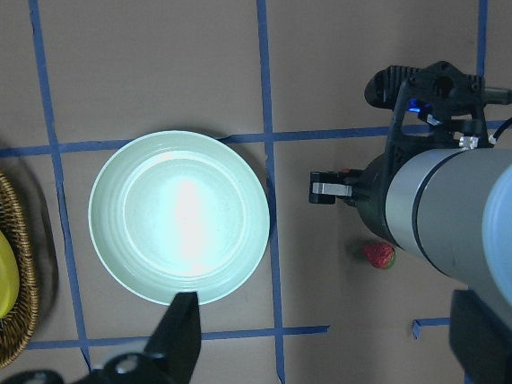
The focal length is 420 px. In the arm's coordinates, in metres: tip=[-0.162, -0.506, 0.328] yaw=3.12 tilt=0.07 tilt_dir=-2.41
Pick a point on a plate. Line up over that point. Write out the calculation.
Plate: at (177, 211)
Going straight down, the gripper lands at: (296, 189)
Error right in the picture ≈ -0.136 m
Error up in the picture ≈ -0.022 m
Picture right, in the arm's axes = (cos(yaw), sin(yaw)) = (cos(3.12), sin(3.12)) = (-1.000, 0.022)
Picture up, in the arm's axes = (-sin(yaw), cos(yaw)) = (-0.022, -1.000)
Move = error right × picture right + error up × picture up = -0.136 × (-1.000, 0.022) + (-0.022) × (-0.022, -1.000) = (0.136, 0.019) m
New position = tip + move = (-0.162, -0.506) + (0.136, 0.019) = (-0.026, -0.487) m
Distance to move = √(0.136² + 0.019²) = 0.137 m
Lined up already (within 0.02 m)? 0.137 ≥ 0.02, so no
